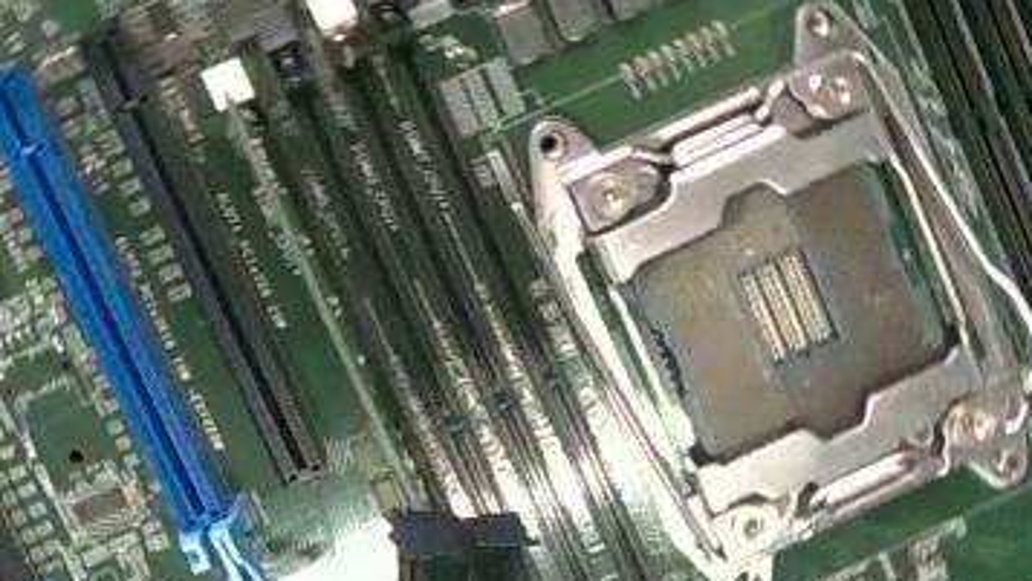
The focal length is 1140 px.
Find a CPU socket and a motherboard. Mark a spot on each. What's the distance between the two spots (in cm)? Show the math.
CPU socket: at (784, 296), depth ≈ 21.8 cm
Motherboard: at (568, 73), depth ≈ 21.5 cm
Gap in the image plane ≈ 6.0 cm
Depth gap = 21.8 − 21.5 = 0.3 cm
Total distance = √(gap in the image plane² + depth gap²) = √(6.0² + 0.3²) = 6.0 cm
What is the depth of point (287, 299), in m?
0.216
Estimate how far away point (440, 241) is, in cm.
21.2
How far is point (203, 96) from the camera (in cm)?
21.2
